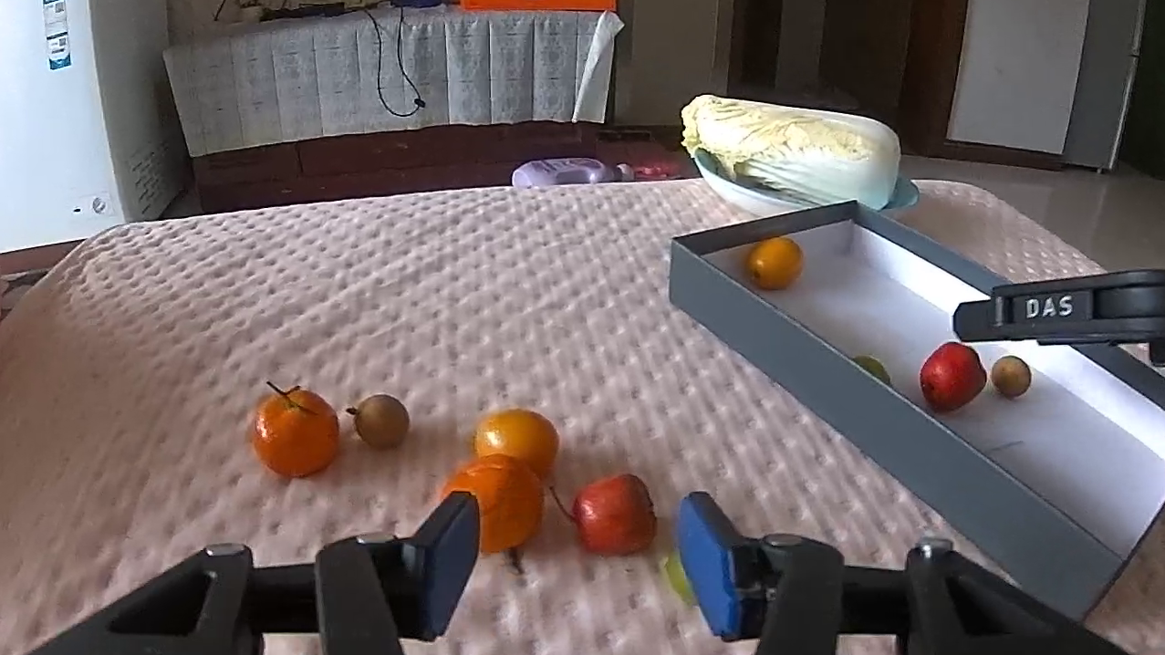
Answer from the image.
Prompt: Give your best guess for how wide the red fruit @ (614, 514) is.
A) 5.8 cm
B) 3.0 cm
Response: B

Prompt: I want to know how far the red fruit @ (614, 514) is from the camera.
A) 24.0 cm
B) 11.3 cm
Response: A

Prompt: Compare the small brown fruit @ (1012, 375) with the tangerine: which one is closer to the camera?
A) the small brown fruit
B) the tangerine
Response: B

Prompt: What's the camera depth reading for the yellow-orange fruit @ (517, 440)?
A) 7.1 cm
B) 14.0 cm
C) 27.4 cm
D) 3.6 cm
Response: C

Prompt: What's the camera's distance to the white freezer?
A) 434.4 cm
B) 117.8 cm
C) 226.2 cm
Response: B

